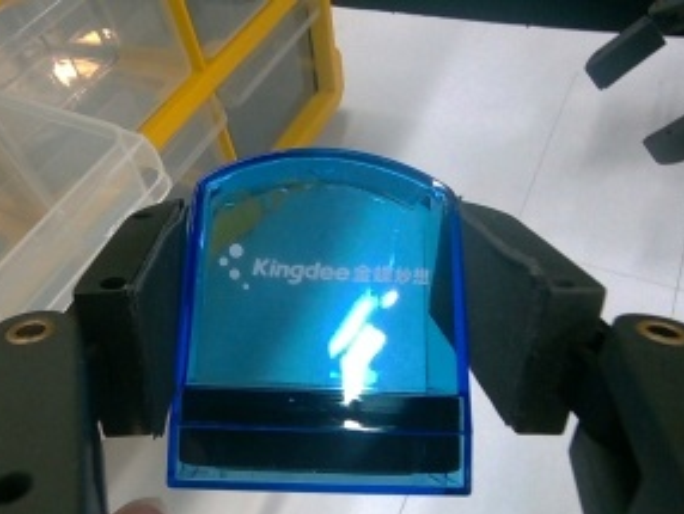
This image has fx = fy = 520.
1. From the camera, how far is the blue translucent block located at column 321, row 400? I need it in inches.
3.6
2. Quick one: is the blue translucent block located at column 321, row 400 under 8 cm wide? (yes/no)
Yes
